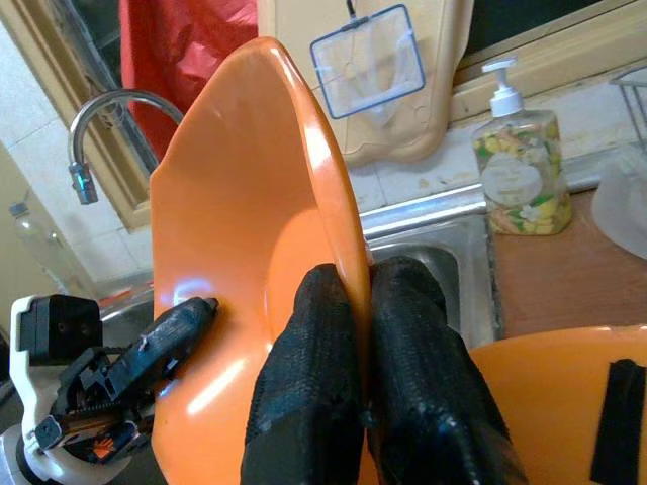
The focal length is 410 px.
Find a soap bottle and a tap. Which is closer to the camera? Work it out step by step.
Soap bottle: pixel (518, 151), depth: about 40.6 cm
Tap: pixel (79, 167), depth: about 56.7 cm
Compare the depths: 40.6 < 56.7
Answer: soap bottle
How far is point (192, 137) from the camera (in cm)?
21.0
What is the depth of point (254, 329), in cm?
23.4
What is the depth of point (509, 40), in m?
0.528
